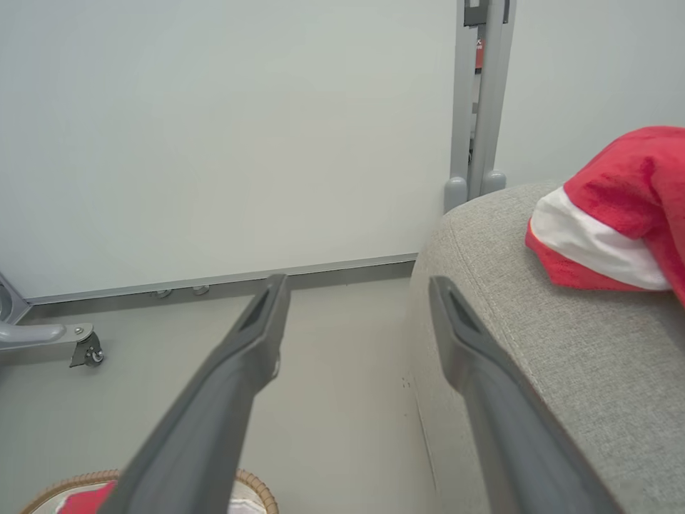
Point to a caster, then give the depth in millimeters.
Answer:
[85, 353], 705 millimeters

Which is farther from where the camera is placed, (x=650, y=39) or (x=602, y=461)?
(x=650, y=39)

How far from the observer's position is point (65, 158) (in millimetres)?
632

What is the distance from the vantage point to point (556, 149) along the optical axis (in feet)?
2.08

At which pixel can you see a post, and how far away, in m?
(486,93), 0.582 m

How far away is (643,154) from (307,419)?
545mm

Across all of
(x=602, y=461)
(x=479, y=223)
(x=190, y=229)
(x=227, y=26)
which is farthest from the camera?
(x=190, y=229)

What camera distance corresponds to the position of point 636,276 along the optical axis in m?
0.19

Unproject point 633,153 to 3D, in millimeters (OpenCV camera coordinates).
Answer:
(157, -56, 188)

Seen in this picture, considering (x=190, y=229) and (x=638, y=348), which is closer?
(x=638, y=348)

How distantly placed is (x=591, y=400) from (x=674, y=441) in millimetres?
37

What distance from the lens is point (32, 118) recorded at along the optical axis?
593 mm

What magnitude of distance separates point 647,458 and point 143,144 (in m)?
0.73

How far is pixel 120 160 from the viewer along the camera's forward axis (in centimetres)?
63.7

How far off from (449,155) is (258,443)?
1.916 ft

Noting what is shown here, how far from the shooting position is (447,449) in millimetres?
270

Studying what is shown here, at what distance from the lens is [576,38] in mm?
536

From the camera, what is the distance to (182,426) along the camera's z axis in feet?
0.20

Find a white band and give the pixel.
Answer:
(599, 242)

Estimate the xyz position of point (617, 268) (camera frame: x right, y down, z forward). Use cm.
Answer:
(15.7, 0.6, 19.6)
